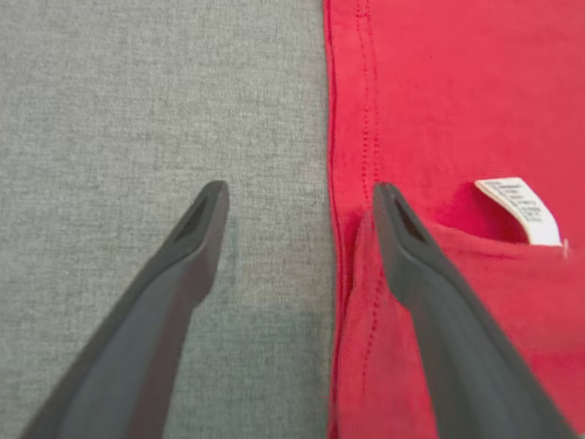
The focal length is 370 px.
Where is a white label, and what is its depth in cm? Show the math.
Pixel: (518, 211)
Edges: (495, 179), (558, 245)
Size in the image = √((558 − 495)² + (245 − 179)²) = 91 px
Physical size ≈ 3.3 cm
Distance = focal length × physical size / size in the image = 370 × 3.3 / 91 = 13.4 cm
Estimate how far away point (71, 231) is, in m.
0.13
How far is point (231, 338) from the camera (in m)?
0.12
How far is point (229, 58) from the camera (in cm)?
15.1
